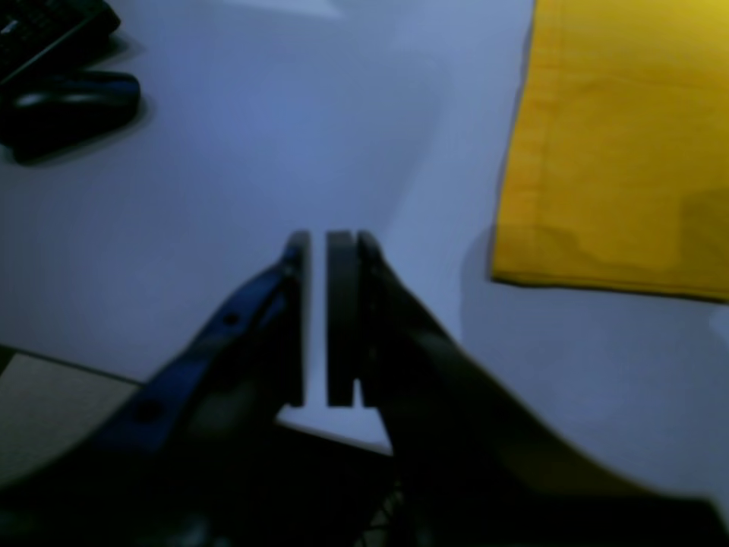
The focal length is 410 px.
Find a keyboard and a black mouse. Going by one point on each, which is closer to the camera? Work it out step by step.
Keyboard: pixel (29, 30), depth ≈ 39.1 cm
Black mouse: pixel (62, 109), depth ≈ 30.7 cm
Depths: 30.7 < 39.1
Answer: black mouse
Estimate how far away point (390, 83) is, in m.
0.306
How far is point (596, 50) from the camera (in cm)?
28.5
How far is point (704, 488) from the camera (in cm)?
13.7
